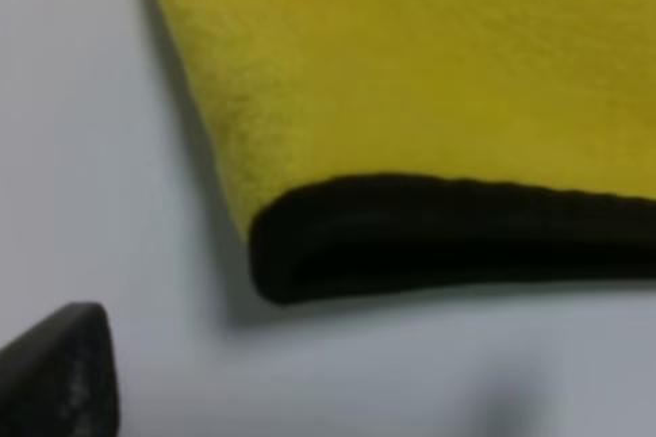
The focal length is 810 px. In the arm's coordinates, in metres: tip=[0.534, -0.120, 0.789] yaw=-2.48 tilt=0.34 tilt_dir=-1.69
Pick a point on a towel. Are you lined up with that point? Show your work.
Towel: at (536, 233)
Spot straight below the gripper: (386, 299)
Error right in the picture ≈ 0.026 m
Error up in the picture ≈ 0.012 m
Picture right, in the arm's axes = (cos(yaw), sin(yaw)) = (cos(-2.48), sin(-2.48)) = (-0.789, -0.614)
Picture up, in the arm's axes = (-sin(yaw), cos(yaw)) = (0.614, -0.789)
Move = error right * picture right + error up * picture up = 0.026 * (-0.789, -0.614) + 0.012 * (0.614, -0.789) = (-0.013, -0.025) m
Goal = tip + move = (0.534, -0.120) + (-0.013, -0.025) = (0.521, -0.145) m
Length of the move = sqrt((-0.013)^2 + (-0.025)^2) = 0.028 m
Lined up (within 0.02 m)? 0.028 >= 0.02, so no
